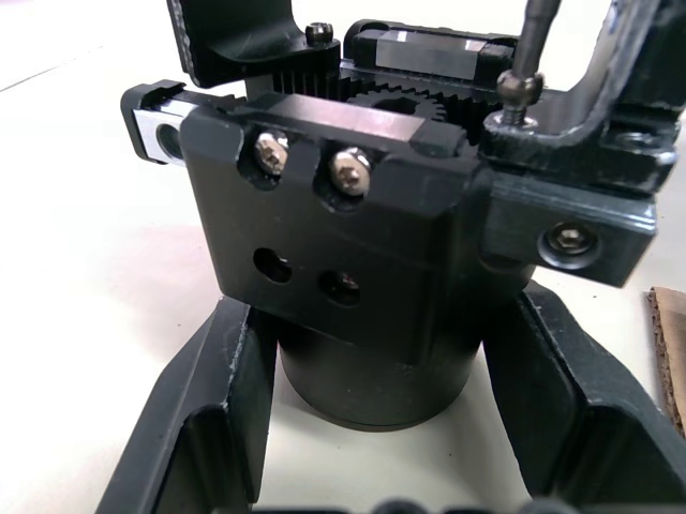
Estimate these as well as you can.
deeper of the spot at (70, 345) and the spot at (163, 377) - the spot at (70, 345)
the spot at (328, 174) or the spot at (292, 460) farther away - the spot at (292, 460)
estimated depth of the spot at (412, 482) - 8.2 cm
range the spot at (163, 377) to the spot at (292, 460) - 3.7 cm
